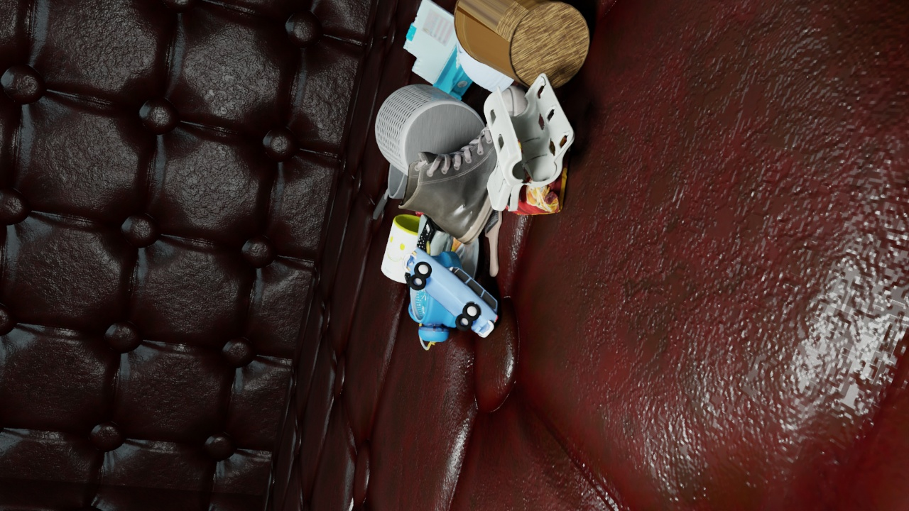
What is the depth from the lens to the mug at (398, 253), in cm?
122.6
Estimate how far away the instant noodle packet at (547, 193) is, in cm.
79.2
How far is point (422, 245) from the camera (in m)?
1.104
